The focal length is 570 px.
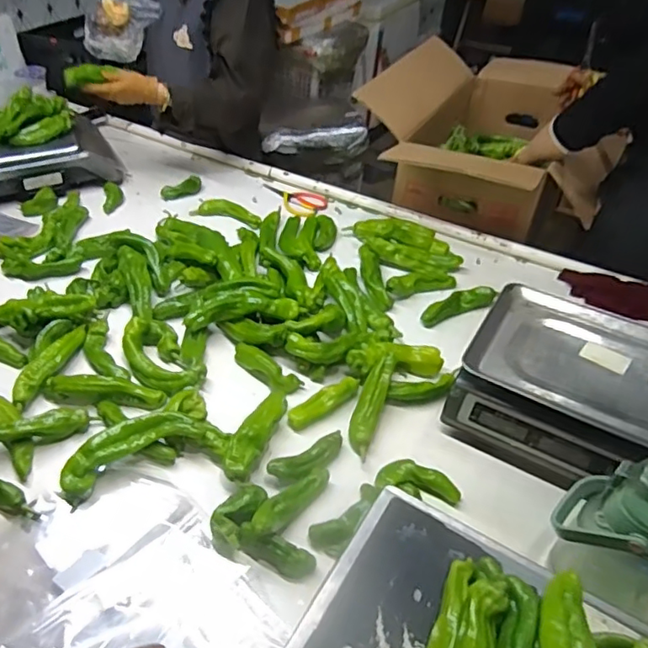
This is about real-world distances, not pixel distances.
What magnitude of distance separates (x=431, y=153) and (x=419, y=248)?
176 mm

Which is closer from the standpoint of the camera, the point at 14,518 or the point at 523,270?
the point at 14,518

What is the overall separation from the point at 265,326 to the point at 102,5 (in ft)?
2.86

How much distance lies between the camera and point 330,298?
1.04 metres

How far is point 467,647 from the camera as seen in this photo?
47.8cm

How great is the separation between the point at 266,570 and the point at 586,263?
86.8cm

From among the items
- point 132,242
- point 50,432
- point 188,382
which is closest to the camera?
point 50,432

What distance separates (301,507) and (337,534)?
5.6cm

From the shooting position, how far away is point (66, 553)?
0.63 m

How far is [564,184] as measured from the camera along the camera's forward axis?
1.17 metres

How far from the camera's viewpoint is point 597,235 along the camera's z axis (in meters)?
1.20

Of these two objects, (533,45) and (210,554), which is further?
(533,45)

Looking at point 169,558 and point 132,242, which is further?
point 132,242

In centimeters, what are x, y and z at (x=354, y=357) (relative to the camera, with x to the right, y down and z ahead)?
(4.1, 5.3, 88.9)

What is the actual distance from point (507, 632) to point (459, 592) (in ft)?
0.17

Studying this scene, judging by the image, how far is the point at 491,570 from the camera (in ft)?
1.85

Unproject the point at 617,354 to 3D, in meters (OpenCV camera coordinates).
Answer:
(0.395, 0.046, 0.850)

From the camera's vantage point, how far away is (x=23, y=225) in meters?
1.10

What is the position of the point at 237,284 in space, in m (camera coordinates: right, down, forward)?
(-0.156, -0.068, 0.973)

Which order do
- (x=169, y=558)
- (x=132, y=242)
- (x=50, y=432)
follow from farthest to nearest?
(x=132, y=242), (x=50, y=432), (x=169, y=558)

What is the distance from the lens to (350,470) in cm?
77.2

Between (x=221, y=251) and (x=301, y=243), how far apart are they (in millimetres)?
193

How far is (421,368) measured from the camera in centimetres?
91.9
